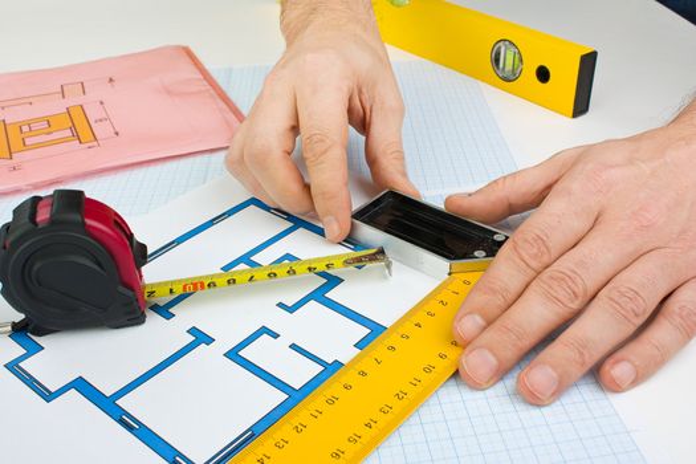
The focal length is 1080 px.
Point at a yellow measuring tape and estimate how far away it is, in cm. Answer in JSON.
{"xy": [265, 272], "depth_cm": 52.0}
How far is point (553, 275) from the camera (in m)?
0.48
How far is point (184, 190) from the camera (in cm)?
61.4
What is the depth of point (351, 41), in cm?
60.4
